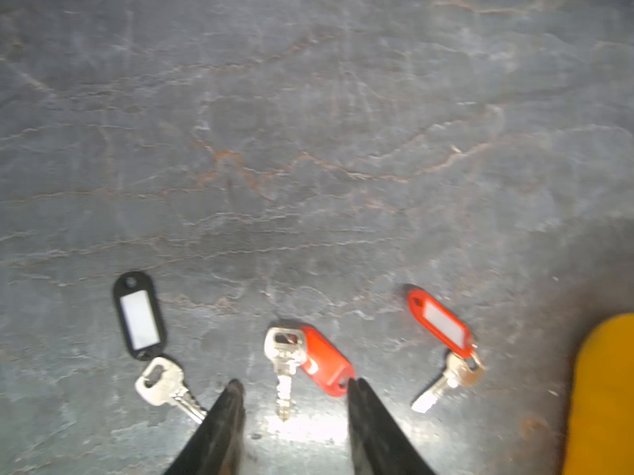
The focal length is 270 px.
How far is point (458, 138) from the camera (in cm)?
17.6
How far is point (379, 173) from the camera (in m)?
0.17
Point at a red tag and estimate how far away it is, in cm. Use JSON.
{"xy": [437, 319], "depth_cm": 16.3}
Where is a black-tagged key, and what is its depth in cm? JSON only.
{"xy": [136, 301], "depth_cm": 15.4}
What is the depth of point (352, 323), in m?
0.17
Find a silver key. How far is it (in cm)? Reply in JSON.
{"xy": [286, 340], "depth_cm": 15.9}
